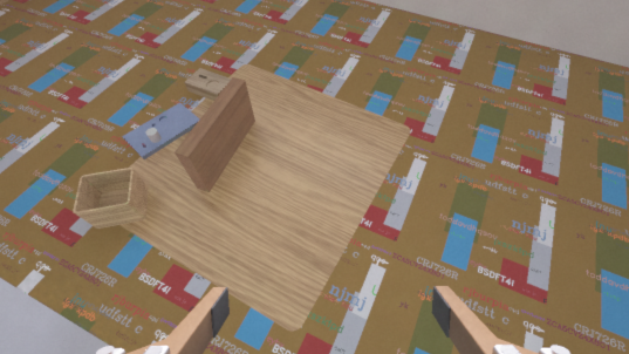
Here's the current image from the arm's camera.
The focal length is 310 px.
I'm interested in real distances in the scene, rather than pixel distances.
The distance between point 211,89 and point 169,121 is 9.4 cm.
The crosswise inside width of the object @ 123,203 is 5.7 cm.
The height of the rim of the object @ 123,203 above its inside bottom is 4.3 cm.
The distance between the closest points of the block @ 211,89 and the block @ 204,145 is 6.2 cm.
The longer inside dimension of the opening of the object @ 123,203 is 6.5 cm.
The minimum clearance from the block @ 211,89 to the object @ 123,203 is 20.1 cm.
